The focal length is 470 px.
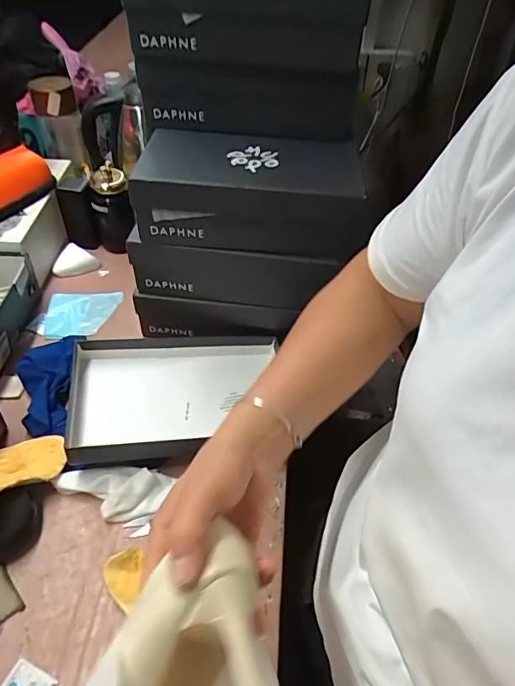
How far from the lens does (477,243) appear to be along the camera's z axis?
257 millimetres

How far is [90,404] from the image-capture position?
70.0cm

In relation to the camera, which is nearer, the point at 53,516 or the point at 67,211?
the point at 53,516

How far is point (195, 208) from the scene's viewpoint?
23.87 inches

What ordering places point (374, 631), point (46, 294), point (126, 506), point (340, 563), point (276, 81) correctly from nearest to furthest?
point (374, 631) → point (340, 563) → point (126, 506) → point (276, 81) → point (46, 294)

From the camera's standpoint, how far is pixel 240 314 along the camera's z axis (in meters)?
0.724

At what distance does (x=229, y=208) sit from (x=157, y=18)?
0.238 metres

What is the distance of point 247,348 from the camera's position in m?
0.750

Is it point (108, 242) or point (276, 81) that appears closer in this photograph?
point (276, 81)

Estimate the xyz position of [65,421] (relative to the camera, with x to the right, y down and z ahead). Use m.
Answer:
(-0.266, 0.109, 0.652)

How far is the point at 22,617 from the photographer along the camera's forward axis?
50.3cm

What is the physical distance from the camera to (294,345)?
40.2 cm

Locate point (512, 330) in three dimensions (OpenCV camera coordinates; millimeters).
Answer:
(119, -6, 219)

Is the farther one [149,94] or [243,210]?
[149,94]

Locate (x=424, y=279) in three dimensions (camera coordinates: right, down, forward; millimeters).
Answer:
(117, -44, 330)

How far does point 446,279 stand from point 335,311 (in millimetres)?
140

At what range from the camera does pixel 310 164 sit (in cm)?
63.4

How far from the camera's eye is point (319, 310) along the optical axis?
414 millimetres

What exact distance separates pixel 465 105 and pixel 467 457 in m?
0.833

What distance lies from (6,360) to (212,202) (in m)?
0.408

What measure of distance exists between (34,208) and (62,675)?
709 mm

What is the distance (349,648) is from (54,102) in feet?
3.313

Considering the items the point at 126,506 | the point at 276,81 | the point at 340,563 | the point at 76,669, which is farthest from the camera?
the point at 276,81
